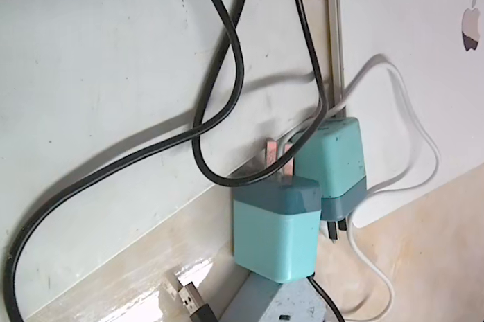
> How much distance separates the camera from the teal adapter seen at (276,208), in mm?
217 mm
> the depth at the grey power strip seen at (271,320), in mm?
236 mm
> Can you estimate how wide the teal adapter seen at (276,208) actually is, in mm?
44 mm
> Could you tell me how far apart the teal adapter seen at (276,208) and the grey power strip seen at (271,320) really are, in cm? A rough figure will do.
6 cm
